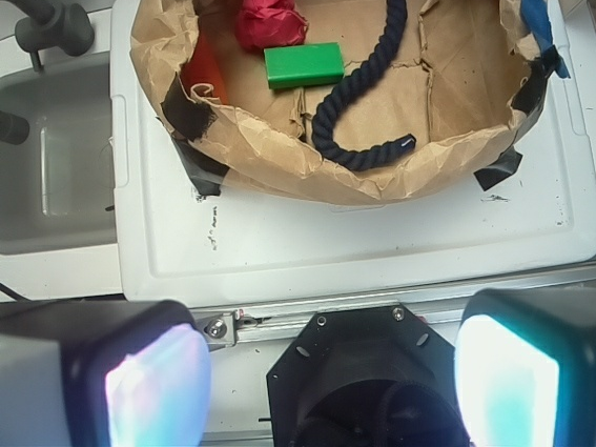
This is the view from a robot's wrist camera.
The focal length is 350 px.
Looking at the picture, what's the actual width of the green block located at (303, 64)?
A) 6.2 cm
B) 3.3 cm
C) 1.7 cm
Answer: B
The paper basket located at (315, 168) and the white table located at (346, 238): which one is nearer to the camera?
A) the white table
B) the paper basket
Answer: B
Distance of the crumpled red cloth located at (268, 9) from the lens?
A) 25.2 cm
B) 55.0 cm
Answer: A
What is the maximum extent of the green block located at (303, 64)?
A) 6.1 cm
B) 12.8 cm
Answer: A
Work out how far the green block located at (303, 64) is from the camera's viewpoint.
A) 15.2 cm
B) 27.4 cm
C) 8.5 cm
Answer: B
